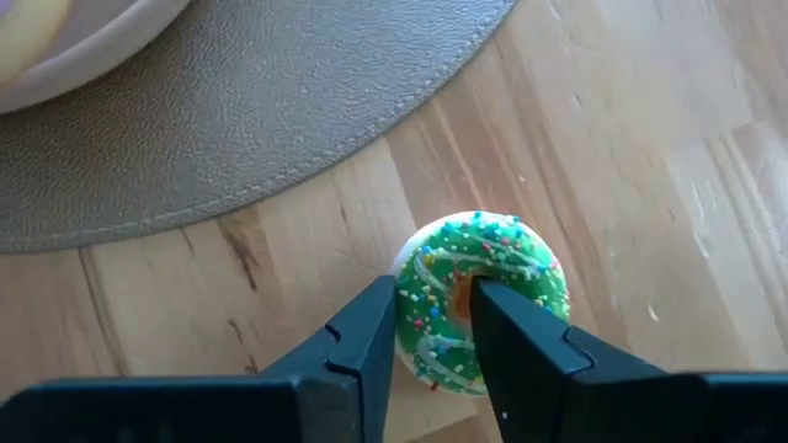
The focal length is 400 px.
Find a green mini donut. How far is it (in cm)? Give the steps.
Location: (474, 244)
Endpoints: (403, 359), (535, 234)
Size in the image = sqrt((535 - 403)^2 + (359 - 234)^2) = 182 px
Real size ≈ 4.7 cm
Depth = focal length * real size / size in the image = 400 * 4.7 / 182 = 10.3 cm
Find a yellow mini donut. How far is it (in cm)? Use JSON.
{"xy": [26, 28], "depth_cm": 8.1}
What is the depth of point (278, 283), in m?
0.114
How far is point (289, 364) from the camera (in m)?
0.060
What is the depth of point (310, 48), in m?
0.125
